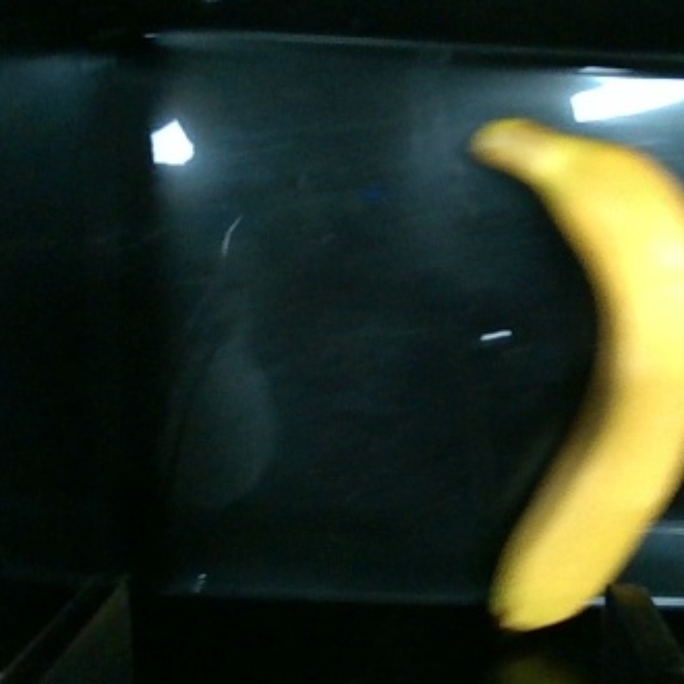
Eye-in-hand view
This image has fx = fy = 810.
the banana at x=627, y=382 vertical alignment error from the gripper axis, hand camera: 3 centimetres up.
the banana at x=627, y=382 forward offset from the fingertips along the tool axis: 11 centimetres.
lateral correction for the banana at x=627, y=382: Right.
